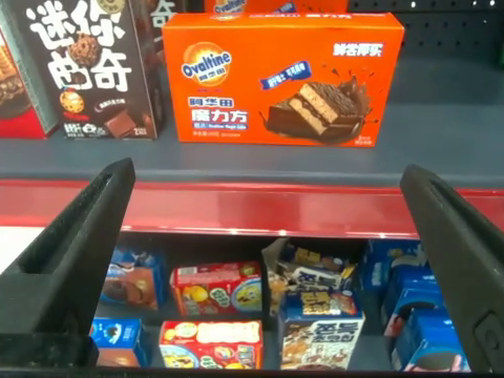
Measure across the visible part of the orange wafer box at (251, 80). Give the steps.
Physical size ≈ 17.1 cm
Edge pixels: (169, 80), (391, 80)
Apparent size = 391 − 169 = 222 px
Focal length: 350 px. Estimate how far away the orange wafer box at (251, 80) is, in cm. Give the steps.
Distance from the camera = focal length × physical size / apparent size = 350 × 17.1 / 222 = 27.0 cm
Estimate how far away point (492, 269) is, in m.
0.080
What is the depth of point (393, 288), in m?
0.560
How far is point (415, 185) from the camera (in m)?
0.117
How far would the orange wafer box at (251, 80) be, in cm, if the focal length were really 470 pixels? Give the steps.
Distance from the camera = focal length × physical size / apparent size = 470 × 17.1 / 222 = 36.2 cm
